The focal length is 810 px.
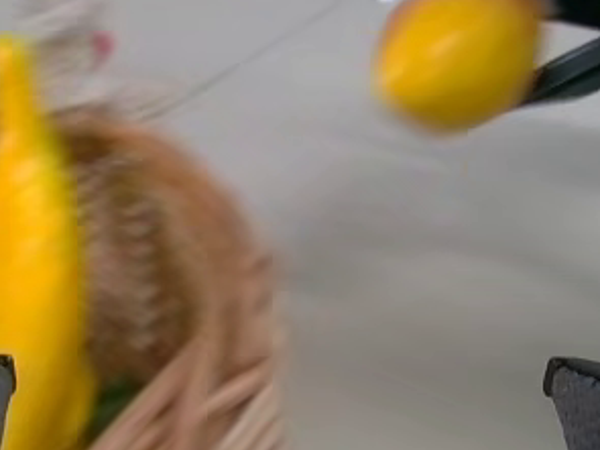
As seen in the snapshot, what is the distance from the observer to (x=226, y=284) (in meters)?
0.158

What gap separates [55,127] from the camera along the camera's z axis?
21.9 cm

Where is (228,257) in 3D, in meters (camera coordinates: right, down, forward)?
(-0.015, 0.007, 0.170)

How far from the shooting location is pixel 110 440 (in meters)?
0.115

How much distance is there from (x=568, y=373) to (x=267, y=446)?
0.067 meters

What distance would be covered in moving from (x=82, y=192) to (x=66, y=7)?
5.1cm

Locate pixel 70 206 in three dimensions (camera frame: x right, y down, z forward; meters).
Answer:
(-0.060, -0.005, 0.206)

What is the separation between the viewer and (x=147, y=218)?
220mm

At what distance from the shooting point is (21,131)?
0.665ft

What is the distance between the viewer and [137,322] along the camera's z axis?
0.791ft

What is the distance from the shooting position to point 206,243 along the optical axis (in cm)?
18.0

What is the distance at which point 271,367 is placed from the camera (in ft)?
0.468

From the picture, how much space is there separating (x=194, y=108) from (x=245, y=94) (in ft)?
0.121

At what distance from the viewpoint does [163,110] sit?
466 millimetres

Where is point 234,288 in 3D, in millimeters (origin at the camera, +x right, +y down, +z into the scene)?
(-13, 12, 156)
